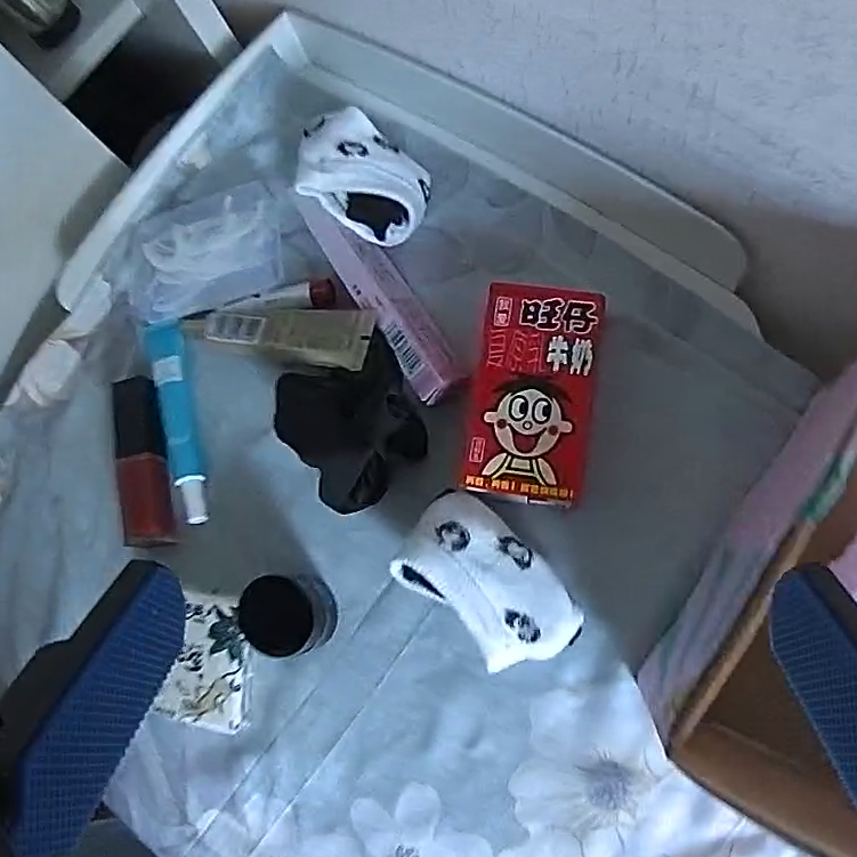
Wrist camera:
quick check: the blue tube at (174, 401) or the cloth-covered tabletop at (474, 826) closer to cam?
the cloth-covered tabletop
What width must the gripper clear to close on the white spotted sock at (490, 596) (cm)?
3.9 centimeters
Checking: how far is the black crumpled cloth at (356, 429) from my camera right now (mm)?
281 millimeters
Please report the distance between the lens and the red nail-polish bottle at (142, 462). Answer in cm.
31.2 centimeters
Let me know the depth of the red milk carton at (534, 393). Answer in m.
0.277 meters
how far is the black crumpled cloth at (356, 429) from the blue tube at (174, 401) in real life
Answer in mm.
109 millimeters
